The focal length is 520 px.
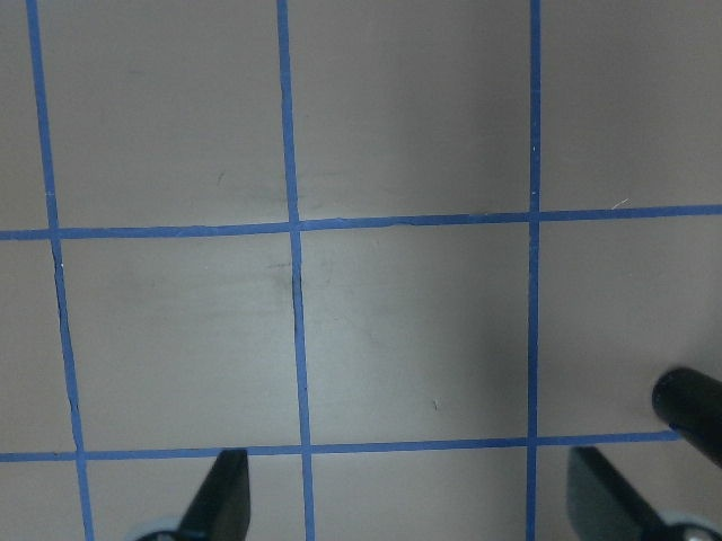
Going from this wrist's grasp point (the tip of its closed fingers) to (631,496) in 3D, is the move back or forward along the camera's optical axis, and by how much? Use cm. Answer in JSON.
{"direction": "back", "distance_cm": 4.4}

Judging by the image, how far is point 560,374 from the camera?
549 mm

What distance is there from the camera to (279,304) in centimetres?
53.7

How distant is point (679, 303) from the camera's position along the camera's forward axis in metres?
0.539

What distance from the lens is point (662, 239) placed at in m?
0.529

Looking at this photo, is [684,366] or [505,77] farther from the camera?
[684,366]

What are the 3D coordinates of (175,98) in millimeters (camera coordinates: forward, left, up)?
(510, 186, 167)

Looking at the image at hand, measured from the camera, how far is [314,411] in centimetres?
55.3

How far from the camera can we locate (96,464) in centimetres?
56.1

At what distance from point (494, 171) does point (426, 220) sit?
82 mm

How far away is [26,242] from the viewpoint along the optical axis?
0.529m

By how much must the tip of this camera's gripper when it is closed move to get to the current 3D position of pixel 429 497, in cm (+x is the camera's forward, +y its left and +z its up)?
(40.6, -5.7, -18.9)

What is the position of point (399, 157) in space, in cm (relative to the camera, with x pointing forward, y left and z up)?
(51.8, -3.4, 11.2)

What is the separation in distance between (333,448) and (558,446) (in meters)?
0.242

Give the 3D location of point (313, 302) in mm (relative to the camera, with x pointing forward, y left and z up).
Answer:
(537, 55, -34)

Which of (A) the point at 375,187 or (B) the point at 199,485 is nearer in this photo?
(A) the point at 375,187

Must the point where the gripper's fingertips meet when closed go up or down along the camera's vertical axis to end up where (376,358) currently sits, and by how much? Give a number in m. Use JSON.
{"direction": "down", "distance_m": 0.035}

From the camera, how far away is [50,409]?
21.75 inches

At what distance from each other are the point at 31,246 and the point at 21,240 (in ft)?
0.034

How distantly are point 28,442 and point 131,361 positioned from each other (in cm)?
14.8

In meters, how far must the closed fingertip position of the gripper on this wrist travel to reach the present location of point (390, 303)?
0.378

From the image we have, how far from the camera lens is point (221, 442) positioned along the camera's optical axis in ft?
1.828

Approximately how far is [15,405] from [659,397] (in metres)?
0.676

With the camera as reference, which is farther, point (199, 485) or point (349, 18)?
point (199, 485)

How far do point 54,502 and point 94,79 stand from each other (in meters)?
0.450
